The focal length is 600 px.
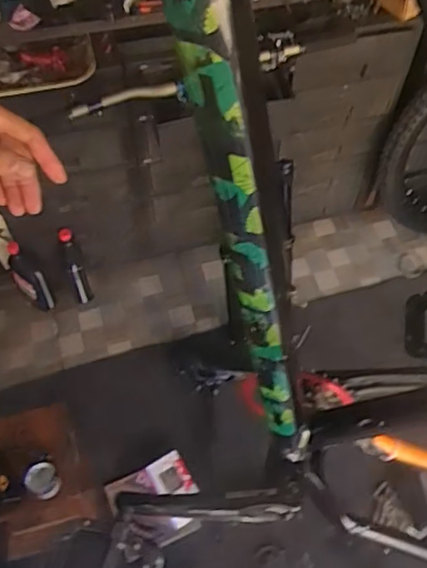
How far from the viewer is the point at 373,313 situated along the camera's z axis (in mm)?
1816

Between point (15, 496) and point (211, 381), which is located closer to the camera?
point (15, 496)

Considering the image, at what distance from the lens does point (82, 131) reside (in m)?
1.437

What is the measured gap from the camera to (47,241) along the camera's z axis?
176.5 centimetres

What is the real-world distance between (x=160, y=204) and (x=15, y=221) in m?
0.413

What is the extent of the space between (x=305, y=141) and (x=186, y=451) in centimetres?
92.4

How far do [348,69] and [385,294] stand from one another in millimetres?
706

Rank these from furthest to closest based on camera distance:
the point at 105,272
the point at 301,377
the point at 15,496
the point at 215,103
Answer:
the point at 105,272, the point at 15,496, the point at 301,377, the point at 215,103

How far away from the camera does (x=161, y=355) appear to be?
1.721 metres

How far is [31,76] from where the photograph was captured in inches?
45.86

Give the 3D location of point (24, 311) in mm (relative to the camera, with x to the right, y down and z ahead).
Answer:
(-559, 79, 1797)

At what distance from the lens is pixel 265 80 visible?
1.320m

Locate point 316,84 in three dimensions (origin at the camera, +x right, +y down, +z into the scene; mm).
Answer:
(269, -521, 1514)

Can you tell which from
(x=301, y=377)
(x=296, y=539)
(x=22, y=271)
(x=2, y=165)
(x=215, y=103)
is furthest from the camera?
(x=22, y=271)

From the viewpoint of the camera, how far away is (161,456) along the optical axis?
155.8 cm

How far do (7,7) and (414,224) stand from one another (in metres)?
1.433

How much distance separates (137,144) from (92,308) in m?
0.605

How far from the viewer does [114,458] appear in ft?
5.359

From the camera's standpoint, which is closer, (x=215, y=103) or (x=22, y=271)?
(x=215, y=103)

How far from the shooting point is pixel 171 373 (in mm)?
1694

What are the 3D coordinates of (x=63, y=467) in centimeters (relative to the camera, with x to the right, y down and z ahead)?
(-29.7, 36.4, 122.7)

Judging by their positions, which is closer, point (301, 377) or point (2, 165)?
point (2, 165)

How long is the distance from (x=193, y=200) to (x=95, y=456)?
2.486ft
